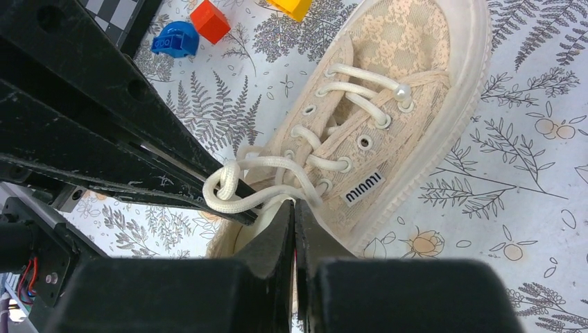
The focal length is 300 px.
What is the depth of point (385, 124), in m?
0.161
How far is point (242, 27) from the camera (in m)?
0.297
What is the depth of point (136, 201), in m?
0.161
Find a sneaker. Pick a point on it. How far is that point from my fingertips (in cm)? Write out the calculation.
Where the fingertips would meet: pixel (295, 206), depth ≈ 14.9 cm
Sneaker: pixel (370, 130), depth ≈ 16.3 cm
Ahead = object depth − fingertip depth = 16.3 − 14.9 = 1.4 cm
Right of the fingertips ≈ 4.1 cm
Down from the fingertips ≈ -4.0 cm
Straight-line distance = √(ahead² + right² + down²) = √(1.4² + 4.1² + (-4.0)²) = 5.9 cm
